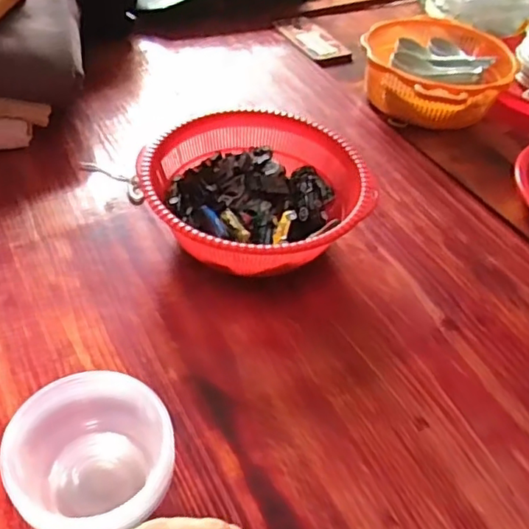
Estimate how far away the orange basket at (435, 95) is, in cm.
86.1
